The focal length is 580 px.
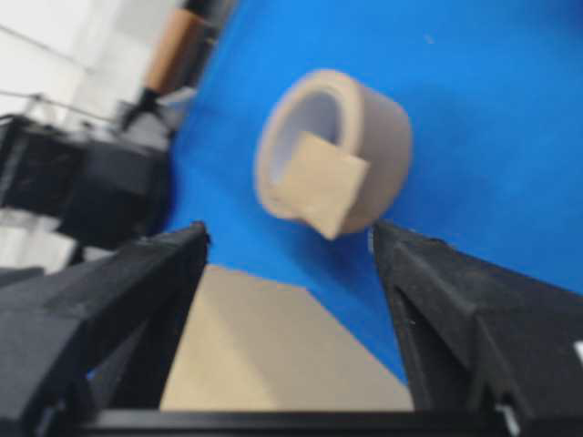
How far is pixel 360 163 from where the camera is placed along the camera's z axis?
33.4cm

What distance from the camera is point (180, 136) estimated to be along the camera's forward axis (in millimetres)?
676

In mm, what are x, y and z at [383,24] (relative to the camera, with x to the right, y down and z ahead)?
(77, -145, 441)

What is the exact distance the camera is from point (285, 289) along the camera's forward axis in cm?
38.8

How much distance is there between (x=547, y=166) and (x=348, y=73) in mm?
200

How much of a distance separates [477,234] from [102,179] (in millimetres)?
439

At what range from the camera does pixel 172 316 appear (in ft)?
0.431

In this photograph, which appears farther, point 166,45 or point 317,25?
point 166,45

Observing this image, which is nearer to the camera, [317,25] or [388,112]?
[388,112]

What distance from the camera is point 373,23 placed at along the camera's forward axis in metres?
0.450

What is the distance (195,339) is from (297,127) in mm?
203

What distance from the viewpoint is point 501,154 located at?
0.323 m

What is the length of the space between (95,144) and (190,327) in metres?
0.418

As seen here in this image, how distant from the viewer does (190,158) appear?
63.6 centimetres

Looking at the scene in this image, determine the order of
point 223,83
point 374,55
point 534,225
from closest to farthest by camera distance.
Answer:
point 534,225, point 374,55, point 223,83

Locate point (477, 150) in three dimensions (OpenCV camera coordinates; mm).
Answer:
(114, -37, 337)

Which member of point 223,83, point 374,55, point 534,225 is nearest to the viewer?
point 534,225

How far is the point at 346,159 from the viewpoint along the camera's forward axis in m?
0.344

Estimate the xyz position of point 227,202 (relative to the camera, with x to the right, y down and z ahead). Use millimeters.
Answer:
(-52, -11, 550)

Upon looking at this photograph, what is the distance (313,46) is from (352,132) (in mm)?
184

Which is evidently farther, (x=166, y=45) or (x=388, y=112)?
(x=166, y=45)

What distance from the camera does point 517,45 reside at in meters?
0.335

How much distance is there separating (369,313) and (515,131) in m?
0.137
